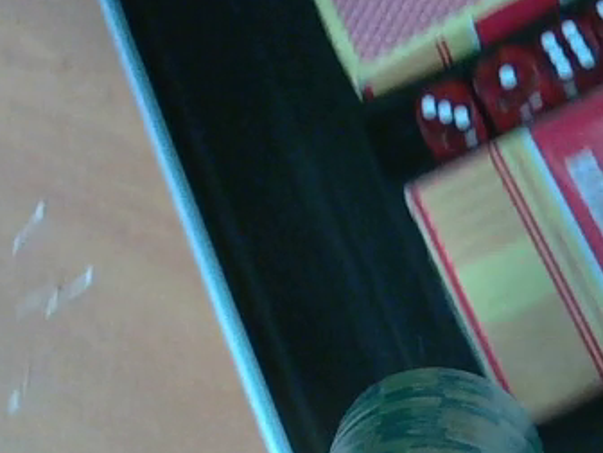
Query: Tell me which of the surface at (205, 65) and the surface at (447, 331) sits nearer to the lens.
Result: the surface at (447, 331)
Query: Tell me which of the surface at (530, 376) and the surface at (22, 331) sits nearer to the lens.
Result: the surface at (530, 376)
Query: Tell me which of the surface at (397, 71) and the surface at (142, 396) sits nearer to the lens.
Result: the surface at (397, 71)
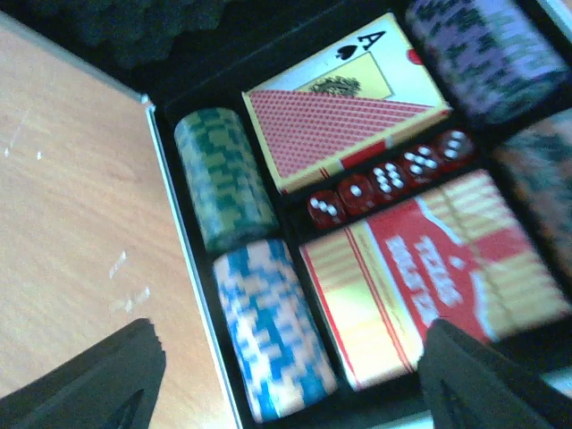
Query: Tell me which of the surface at (186, 340) and the surface at (189, 256) sits nearer to the lens.
Result: the surface at (189, 256)
Query: Tell me which of the surface at (56, 358) and the surface at (492, 40) sits nearer to the lens.
Result: the surface at (492, 40)
Query: Tell me which of the surface at (180, 98) and the surface at (430, 349) sits nearer to the lens.
Result: the surface at (430, 349)
